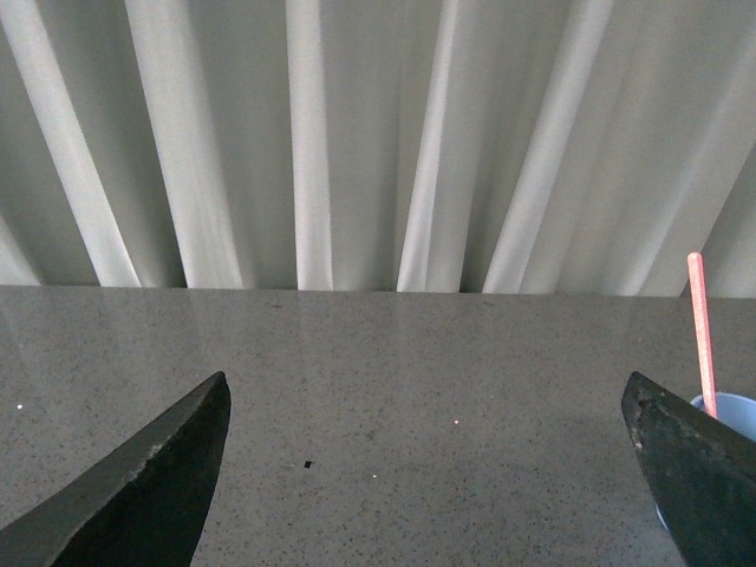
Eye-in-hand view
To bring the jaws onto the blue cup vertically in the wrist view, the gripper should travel sixteen centimetres down.
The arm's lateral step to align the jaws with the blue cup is twenty-four centimetres right.
